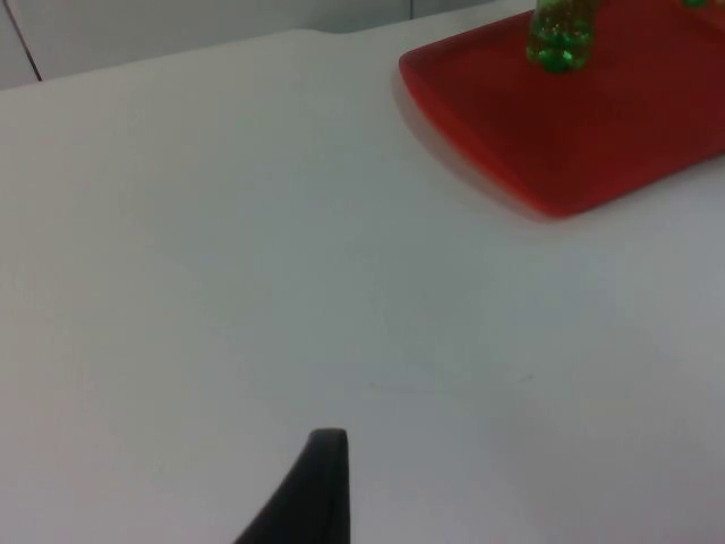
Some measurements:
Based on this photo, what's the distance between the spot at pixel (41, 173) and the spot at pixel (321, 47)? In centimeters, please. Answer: ~30.1 centimeters
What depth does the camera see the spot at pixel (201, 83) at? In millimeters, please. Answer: ~685 millimeters
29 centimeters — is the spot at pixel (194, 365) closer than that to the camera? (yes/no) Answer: No
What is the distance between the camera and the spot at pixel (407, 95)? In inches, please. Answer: ~26.1 inches
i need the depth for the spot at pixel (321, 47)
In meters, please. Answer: ~0.722 meters
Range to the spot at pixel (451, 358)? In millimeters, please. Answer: ~468 millimeters
